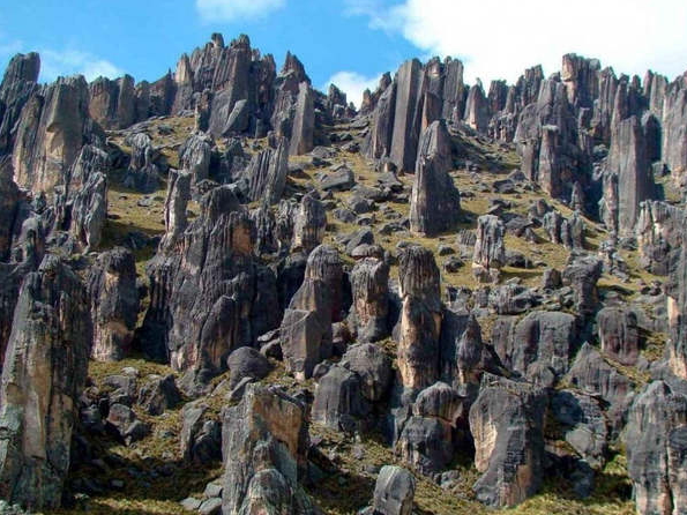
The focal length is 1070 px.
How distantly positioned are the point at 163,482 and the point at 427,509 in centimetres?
1638

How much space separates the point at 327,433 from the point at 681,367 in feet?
85.6

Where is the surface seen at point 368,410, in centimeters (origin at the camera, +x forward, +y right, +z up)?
(7677, 182, -1097)

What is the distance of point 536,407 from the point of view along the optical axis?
73138mm

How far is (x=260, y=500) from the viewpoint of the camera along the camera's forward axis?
191 ft

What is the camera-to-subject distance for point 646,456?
226 ft

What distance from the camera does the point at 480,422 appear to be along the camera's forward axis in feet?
239

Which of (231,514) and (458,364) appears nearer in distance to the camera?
(231,514)

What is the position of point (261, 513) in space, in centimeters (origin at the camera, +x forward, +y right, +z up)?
(5795, -443, -1382)

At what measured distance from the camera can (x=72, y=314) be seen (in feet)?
219

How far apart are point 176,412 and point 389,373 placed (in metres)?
15.7

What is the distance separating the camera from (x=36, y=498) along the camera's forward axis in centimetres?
5837

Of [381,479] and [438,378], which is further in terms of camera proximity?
[438,378]

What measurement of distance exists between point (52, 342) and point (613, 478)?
1501 inches

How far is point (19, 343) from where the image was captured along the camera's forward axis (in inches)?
2439

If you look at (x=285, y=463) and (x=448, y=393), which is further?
(x=448, y=393)

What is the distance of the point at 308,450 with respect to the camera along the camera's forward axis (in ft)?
229

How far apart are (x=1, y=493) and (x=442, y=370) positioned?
3387 cm

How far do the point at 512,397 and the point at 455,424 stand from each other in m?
5.25

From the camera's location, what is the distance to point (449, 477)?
7143 cm

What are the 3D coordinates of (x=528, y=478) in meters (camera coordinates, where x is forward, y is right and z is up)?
(70.38, 12.18, -14.58)
